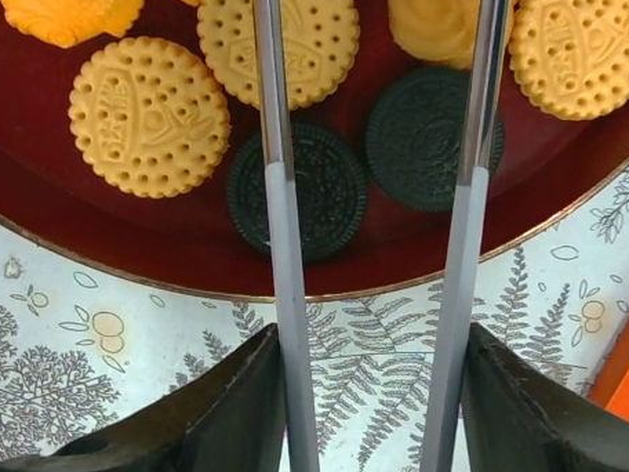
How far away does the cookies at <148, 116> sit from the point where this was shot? roughly 0.189 metres
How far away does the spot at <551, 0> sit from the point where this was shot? roughly 0.179 metres
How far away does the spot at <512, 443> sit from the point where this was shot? roughly 0.086 metres
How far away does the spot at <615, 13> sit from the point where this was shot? roughly 0.179 metres
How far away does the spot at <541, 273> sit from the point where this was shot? roughly 0.216 metres
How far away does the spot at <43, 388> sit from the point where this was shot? roughly 0.229 metres
